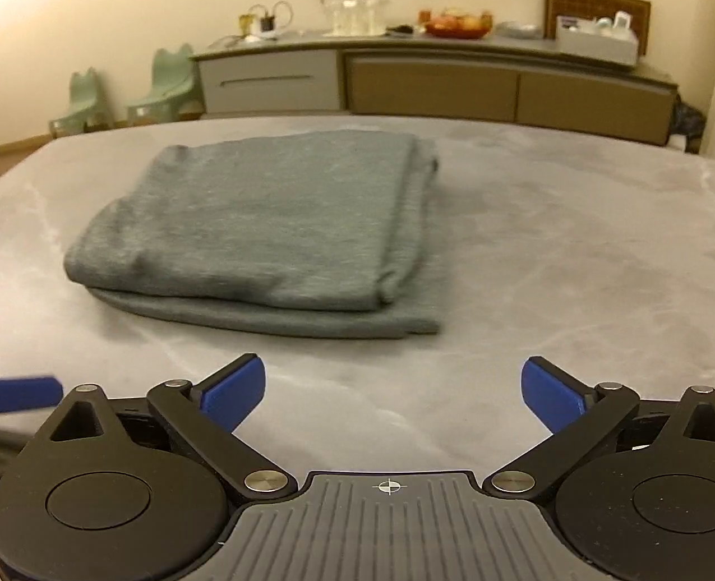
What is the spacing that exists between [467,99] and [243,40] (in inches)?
42.14

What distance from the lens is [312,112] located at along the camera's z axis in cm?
149.7

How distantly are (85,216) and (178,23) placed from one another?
194.7 centimetres

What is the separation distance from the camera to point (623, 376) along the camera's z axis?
20.1 cm

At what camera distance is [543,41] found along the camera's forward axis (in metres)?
1.240

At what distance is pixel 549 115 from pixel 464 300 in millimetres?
1243

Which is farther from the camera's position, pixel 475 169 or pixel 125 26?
pixel 125 26

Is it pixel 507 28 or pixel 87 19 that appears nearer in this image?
pixel 507 28

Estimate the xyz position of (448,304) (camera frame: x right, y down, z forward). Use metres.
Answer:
(0.057, 0.009, 0.259)

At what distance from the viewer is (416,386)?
0.215 meters

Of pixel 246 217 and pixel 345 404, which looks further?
pixel 246 217

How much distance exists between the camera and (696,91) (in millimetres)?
1243

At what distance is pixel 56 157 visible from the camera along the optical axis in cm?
61.3

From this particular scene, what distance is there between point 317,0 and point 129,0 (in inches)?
45.38

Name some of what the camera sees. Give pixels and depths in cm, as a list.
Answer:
- folded grey garment (268, 226): 26.5 cm

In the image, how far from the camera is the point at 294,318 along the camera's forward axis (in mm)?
240

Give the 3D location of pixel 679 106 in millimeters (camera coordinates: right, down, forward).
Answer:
(1223, -708, 1141)

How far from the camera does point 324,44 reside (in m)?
1.313
